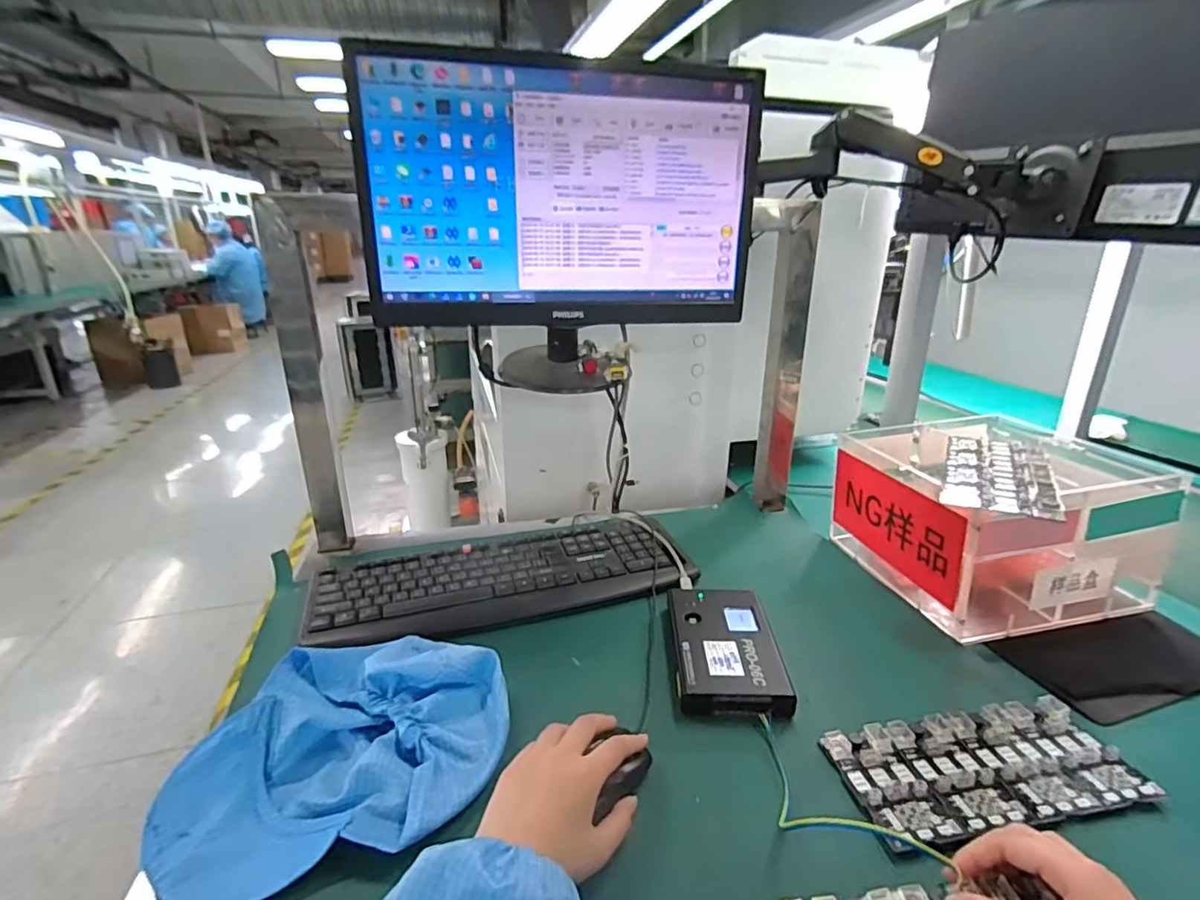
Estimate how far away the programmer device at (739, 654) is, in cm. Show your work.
Edge pixels: (730, 589), (730, 714)
Real span ≈ 12.5 cm
Span in pixels = 714 − 589 = 125 px
Focal length ≈ 580 px
Distance = focal length × real span / span in pixels = 580 × 12.5 / 125 = 58.0 cm
